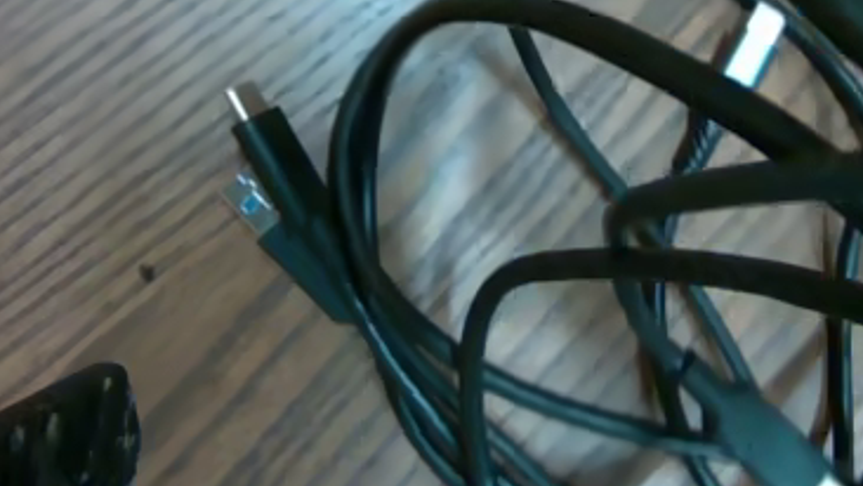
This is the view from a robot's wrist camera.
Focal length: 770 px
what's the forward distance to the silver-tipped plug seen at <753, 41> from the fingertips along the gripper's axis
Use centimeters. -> 11.1
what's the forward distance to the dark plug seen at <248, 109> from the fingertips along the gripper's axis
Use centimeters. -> 8.1
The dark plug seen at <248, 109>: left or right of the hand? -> left
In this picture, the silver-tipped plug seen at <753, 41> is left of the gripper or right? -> right
